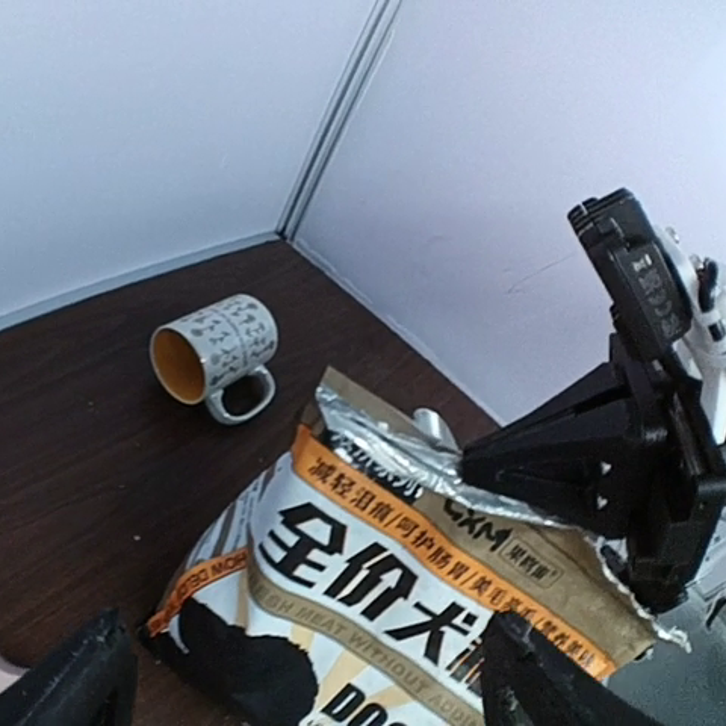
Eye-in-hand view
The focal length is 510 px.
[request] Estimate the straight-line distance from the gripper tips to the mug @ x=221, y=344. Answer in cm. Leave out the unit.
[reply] 42.8
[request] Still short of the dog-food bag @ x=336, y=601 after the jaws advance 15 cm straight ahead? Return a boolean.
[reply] false
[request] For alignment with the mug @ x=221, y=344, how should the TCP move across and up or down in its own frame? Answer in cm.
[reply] 8.7 to the left, 9.0 down
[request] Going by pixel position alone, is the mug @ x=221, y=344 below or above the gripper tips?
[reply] above
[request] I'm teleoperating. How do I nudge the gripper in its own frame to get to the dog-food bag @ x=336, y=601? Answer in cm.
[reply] 1.5 to the right, 12.5 down, 11.9 forward
